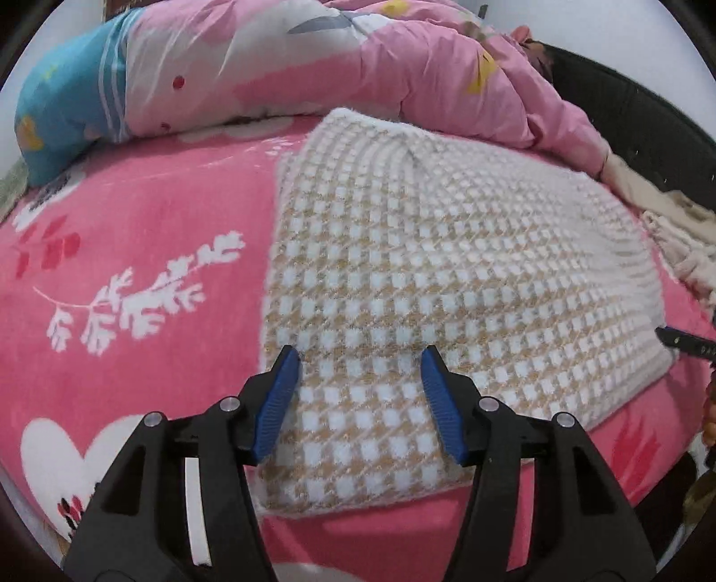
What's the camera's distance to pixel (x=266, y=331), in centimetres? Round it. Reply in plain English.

From the lens, pixel (x=266, y=331) is about 12 centimetres away.

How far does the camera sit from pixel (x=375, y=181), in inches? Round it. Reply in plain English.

Measured from the camera, pixel (x=375, y=181) is 7 inches away.

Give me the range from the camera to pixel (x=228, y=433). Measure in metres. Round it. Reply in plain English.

Along the camera's viewing axis, pixel (x=228, y=433) is 0.06 metres out.

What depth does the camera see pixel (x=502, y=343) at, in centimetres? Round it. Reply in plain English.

The depth of pixel (x=502, y=343) is 13 centimetres.

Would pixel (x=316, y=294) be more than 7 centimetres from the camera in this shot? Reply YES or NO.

YES

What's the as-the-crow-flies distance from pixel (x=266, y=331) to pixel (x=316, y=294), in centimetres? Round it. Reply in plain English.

Pixel (x=266, y=331) and pixel (x=316, y=294) sit about 3 centimetres from each other.

